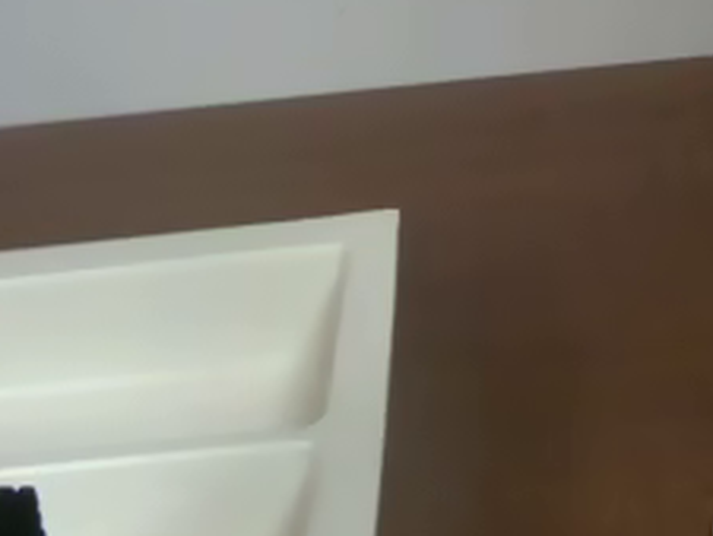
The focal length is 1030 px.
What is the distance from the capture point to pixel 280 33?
0.608 m

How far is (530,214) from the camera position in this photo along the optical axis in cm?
47.6

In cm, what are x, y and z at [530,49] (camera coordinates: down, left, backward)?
(-13.1, -10.5, -59.9)

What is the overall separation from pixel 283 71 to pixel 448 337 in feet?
0.876

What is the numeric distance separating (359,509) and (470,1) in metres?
0.387

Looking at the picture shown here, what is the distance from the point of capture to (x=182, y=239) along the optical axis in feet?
1.324

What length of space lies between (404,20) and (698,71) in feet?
0.580

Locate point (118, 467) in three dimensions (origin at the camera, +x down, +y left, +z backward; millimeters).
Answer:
(55, 64, -310)

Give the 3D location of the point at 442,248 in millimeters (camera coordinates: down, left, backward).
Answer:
(-9, -40, -463)

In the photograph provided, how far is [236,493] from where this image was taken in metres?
0.310

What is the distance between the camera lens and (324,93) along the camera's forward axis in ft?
2.053

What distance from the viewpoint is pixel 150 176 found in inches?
22.42

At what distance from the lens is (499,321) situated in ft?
1.357

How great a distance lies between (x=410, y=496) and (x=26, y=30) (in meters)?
0.405

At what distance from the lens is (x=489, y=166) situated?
0.521 metres

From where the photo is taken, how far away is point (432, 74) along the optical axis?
24.12 inches

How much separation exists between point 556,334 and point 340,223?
0.094 m
